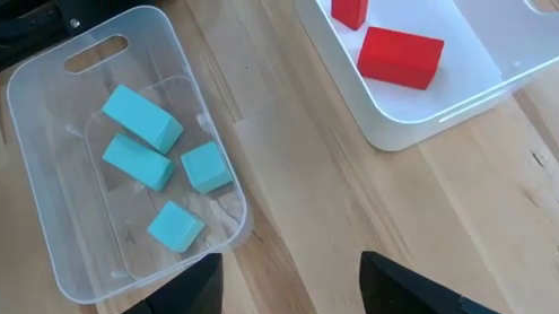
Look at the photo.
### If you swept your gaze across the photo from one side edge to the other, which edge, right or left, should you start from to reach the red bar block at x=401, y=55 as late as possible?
left

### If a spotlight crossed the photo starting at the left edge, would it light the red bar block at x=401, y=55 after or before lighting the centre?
after

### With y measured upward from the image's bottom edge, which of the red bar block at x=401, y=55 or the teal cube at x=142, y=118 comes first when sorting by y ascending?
the teal cube

